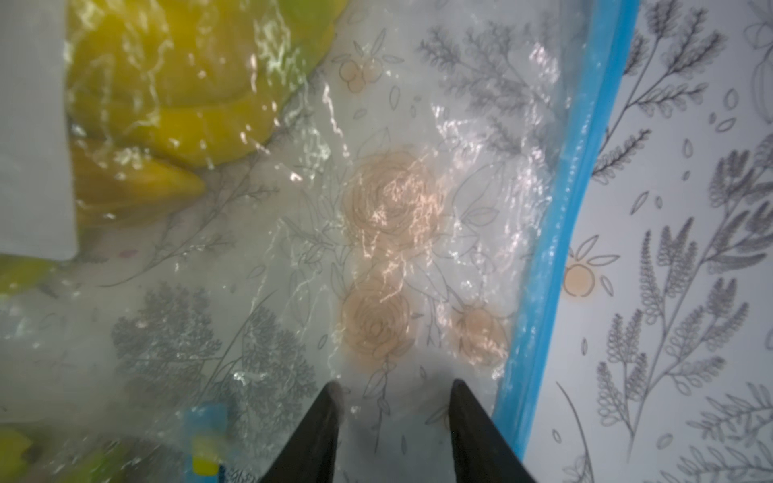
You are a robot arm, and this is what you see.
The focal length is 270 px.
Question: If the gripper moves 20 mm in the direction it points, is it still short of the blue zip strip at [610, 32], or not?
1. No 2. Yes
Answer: 2

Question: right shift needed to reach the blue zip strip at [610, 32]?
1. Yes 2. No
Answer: 1

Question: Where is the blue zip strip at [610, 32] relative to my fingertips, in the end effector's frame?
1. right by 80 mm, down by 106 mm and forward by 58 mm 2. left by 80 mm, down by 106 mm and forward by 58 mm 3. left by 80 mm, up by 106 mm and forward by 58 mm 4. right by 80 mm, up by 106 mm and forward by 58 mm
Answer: 4

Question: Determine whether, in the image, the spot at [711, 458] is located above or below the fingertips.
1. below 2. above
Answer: 1

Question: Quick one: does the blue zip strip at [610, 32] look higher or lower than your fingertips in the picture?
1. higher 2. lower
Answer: 1

